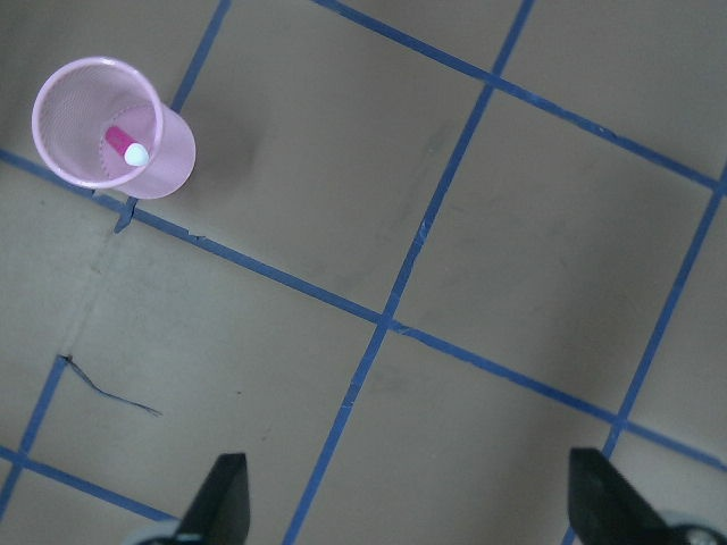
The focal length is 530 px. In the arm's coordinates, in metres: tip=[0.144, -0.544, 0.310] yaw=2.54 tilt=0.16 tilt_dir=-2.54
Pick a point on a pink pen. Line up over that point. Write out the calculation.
Pink pen: at (134, 153)
Spot straight below the gripper: (361, 351)
Offset right in the image ≈ -0.151 m
Offset up in the image ≈ 0.147 m
Image right, in the arm's axes = (cos(yaw), sin(yaw)) = (cos(2.54), sin(2.54)) = (-0.824, 0.566)
Image up, in the arm's axes = (-sin(yaw), cos(yaw)) = (-0.566, -0.824)
Move = offset right × image right + offset up × image up = -0.151 × (-0.824, 0.566) + 0.147 × (-0.566, -0.824) = (0.041, -0.207) m
Goal = tip + move = (0.144, -0.544) + (0.041, -0.207) = (0.185, -0.751) m
Distance to move = √(0.041² + (-0.207)²) = 0.211 m
Already lined up (within 0.02 m)? 0.211 ≥ 0.02, so no
